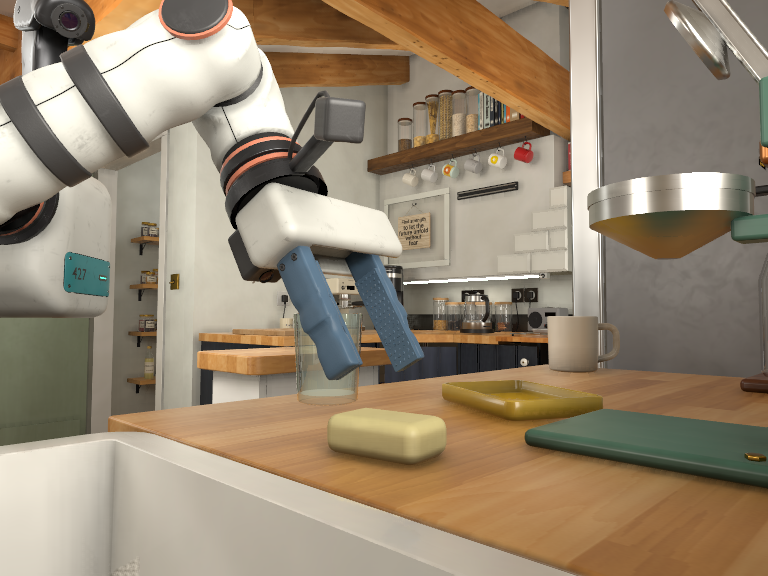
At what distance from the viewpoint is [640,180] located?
35.1 centimetres

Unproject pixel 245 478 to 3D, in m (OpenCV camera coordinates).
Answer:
(-0.076, 0.104, 0.311)

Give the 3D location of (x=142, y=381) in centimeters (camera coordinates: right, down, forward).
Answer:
(-174.2, 67.5, 409.6)

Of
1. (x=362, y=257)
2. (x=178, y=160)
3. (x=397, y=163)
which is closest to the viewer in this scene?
(x=362, y=257)

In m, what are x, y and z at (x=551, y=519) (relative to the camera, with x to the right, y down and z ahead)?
(0.073, 0.100, 0.247)

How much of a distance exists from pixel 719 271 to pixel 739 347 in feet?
0.41

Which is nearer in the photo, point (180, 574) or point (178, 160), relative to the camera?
point (180, 574)

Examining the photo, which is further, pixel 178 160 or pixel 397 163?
pixel 397 163

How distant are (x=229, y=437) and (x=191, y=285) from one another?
8.757 ft

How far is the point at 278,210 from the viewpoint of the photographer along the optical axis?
0.35m

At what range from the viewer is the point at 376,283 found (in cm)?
41.4

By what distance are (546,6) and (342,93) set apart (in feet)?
4.35

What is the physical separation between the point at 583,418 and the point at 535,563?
240mm

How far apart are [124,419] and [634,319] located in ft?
2.78

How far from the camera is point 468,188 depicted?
3.39 m

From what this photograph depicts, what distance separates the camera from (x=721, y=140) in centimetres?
92.0

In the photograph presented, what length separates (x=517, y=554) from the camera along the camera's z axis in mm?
215

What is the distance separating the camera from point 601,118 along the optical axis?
1.07 meters

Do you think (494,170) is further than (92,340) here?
No

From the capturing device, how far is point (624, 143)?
1.03 meters

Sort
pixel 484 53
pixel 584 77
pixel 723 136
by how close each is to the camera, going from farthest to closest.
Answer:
pixel 484 53 > pixel 584 77 > pixel 723 136

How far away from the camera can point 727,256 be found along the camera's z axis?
2.977 ft

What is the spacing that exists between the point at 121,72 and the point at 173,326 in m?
2.91
